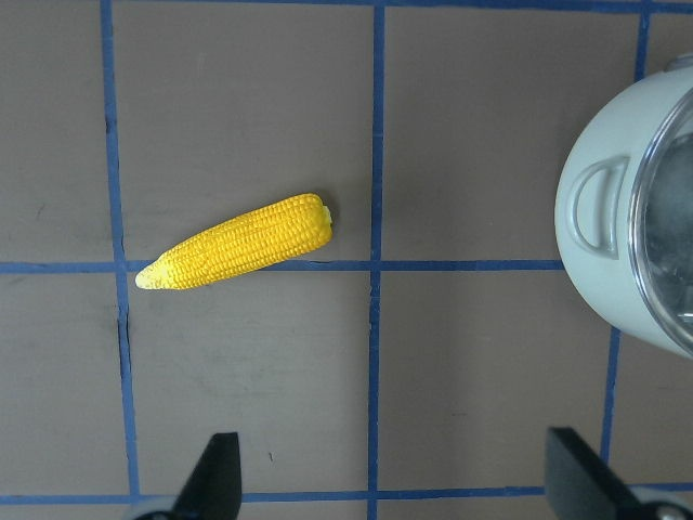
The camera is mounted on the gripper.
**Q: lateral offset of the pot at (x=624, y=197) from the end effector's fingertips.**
Right: 177mm

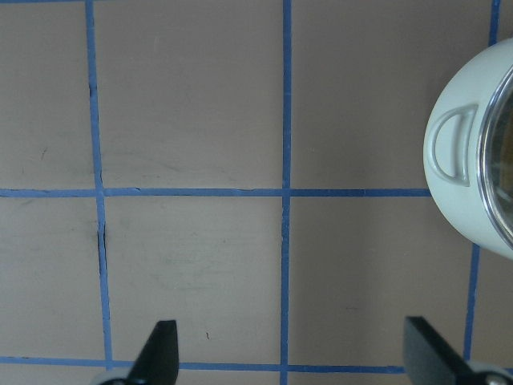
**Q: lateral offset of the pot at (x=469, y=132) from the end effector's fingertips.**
Right: 174mm

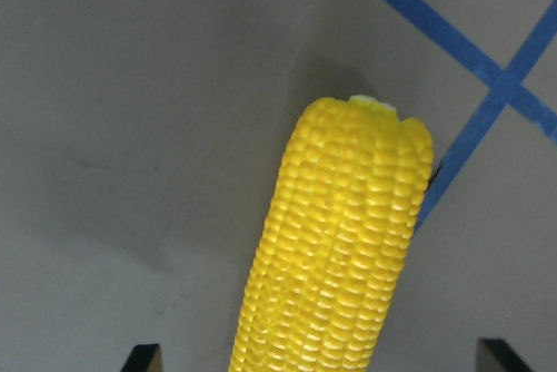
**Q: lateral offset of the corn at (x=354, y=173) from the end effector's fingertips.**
Right: 13mm

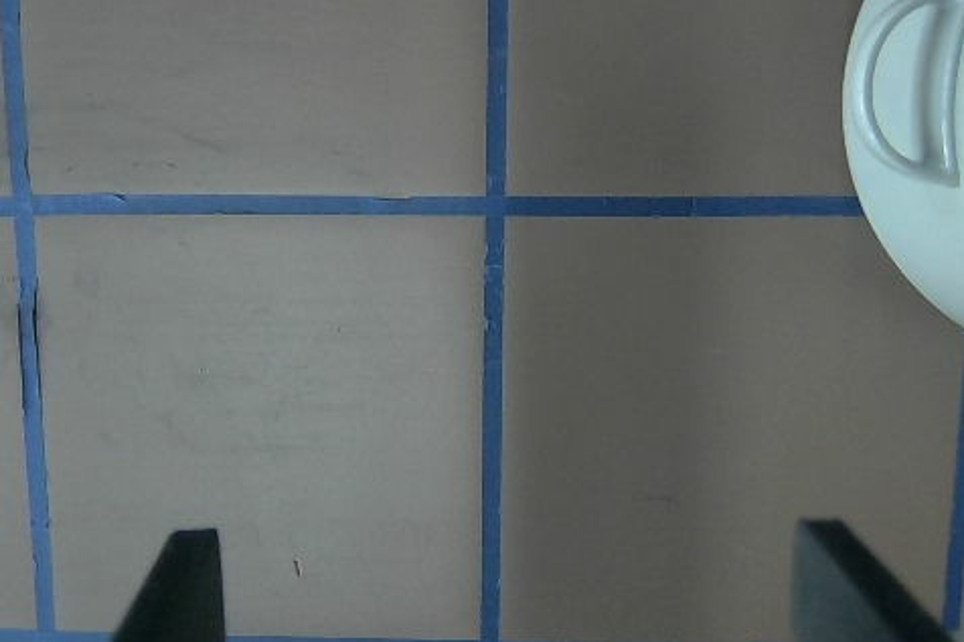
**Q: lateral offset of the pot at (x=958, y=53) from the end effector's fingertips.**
Right: 174mm

